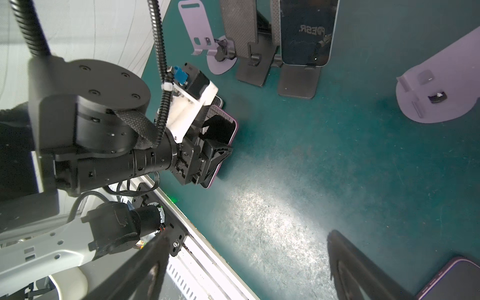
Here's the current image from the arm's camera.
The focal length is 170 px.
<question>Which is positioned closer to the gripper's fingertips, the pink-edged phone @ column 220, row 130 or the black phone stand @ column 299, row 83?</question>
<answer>The pink-edged phone.</answer>
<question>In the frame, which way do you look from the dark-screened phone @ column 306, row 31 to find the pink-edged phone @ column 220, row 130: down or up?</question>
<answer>Down.</answer>
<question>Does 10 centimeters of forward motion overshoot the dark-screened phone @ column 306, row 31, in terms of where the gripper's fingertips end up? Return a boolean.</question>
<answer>False</answer>
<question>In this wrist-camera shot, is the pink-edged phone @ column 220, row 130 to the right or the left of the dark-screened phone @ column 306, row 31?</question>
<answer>Left.</answer>
